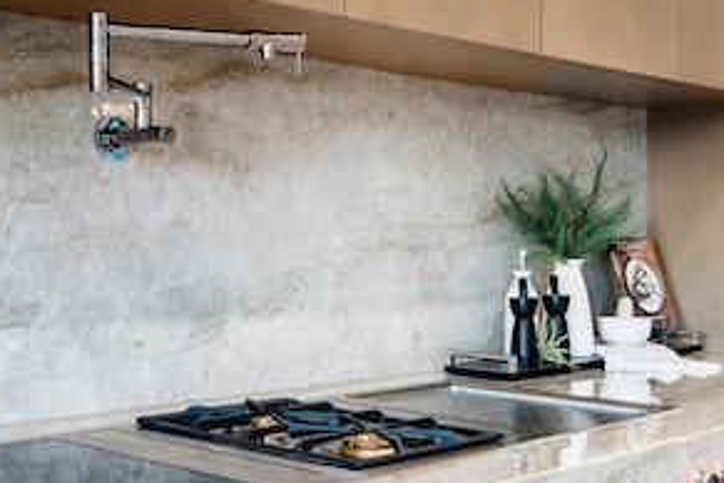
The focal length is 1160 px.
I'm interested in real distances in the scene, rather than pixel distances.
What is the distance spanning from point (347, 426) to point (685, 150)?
5.38 feet

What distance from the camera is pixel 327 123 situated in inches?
84.5

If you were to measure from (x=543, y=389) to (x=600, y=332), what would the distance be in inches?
24.1

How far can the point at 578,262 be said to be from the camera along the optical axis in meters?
2.54

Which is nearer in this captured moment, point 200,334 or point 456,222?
point 200,334

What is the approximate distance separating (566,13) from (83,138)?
0.88 meters

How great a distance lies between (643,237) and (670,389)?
79 cm

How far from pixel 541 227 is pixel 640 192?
587mm

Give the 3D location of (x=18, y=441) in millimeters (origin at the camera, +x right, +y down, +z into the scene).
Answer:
(-458, 267, 1514)

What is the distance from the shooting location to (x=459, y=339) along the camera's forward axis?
2.46 metres

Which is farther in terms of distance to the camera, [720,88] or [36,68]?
[720,88]

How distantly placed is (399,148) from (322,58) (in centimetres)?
28

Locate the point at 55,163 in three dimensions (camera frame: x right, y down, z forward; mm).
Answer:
(-459, -118, 1707)

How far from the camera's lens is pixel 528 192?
2.63 meters

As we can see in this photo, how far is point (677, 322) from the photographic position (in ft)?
9.74

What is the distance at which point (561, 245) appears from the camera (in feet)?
8.26

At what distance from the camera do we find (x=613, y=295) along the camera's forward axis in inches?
116

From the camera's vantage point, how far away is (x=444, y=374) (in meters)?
2.35

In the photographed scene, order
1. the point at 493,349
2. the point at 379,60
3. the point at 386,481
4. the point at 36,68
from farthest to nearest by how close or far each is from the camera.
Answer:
the point at 493,349
the point at 379,60
the point at 36,68
the point at 386,481

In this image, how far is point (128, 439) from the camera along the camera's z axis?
1.57 metres

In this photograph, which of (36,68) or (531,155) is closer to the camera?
(36,68)

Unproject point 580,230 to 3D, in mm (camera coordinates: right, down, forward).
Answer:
(477, -24, 2563)

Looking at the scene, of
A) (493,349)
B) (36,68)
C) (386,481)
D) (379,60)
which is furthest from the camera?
(493,349)
